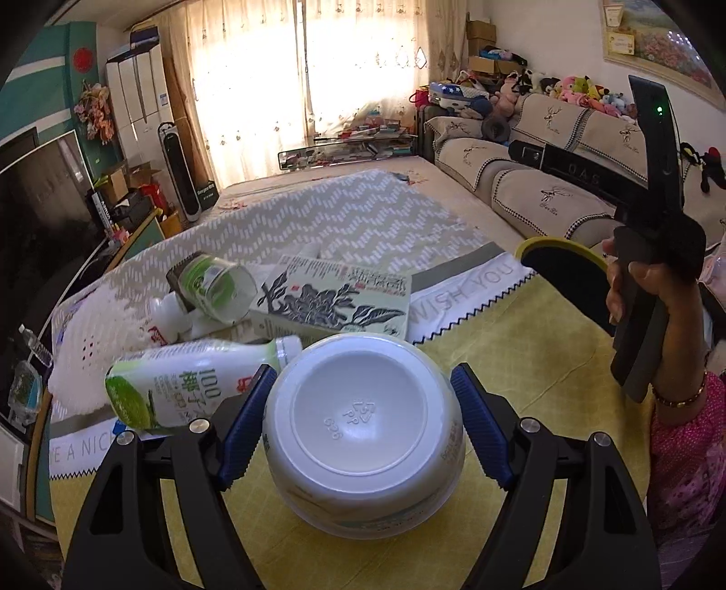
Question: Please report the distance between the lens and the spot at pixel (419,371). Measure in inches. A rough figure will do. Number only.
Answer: 4

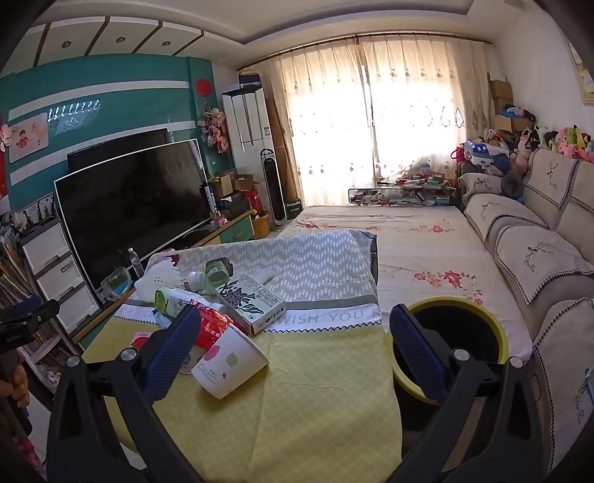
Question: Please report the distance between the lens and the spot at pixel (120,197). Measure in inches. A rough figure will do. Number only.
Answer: 53

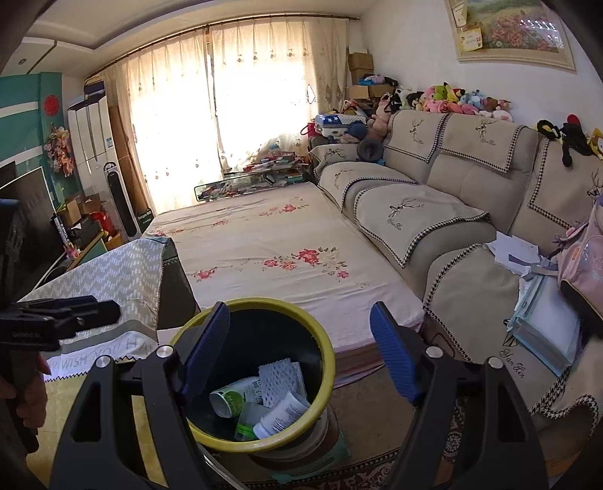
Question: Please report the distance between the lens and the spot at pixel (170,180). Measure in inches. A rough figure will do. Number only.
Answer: 96

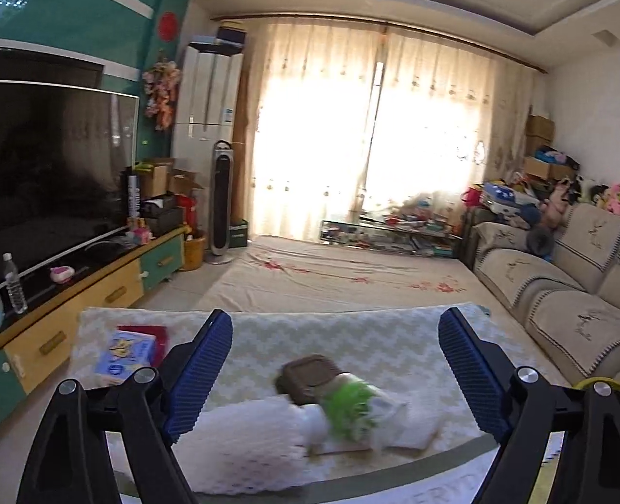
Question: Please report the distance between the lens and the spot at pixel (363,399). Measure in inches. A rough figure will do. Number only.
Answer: 9

